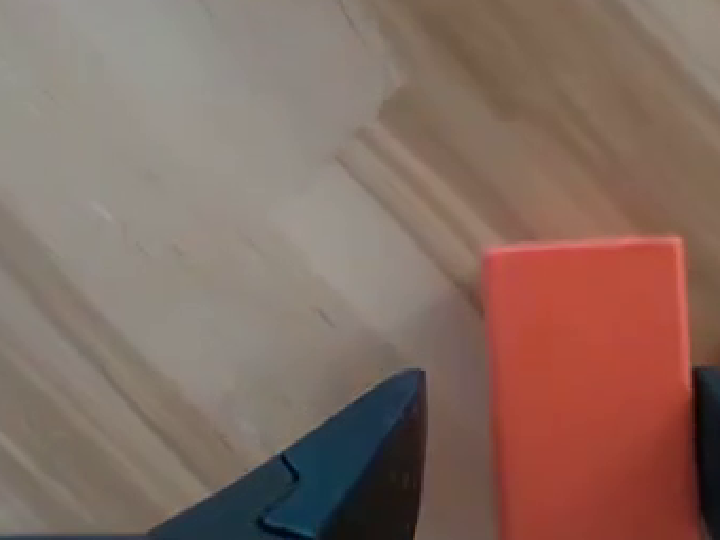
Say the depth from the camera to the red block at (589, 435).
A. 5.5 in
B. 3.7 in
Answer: B
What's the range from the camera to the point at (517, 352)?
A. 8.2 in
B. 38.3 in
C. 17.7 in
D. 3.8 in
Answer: D
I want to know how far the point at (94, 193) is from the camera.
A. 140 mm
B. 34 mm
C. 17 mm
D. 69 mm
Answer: A
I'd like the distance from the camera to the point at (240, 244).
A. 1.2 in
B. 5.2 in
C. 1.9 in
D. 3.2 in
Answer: B
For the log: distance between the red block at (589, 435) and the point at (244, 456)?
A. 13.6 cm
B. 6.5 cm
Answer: B
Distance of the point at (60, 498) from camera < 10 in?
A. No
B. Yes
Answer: B
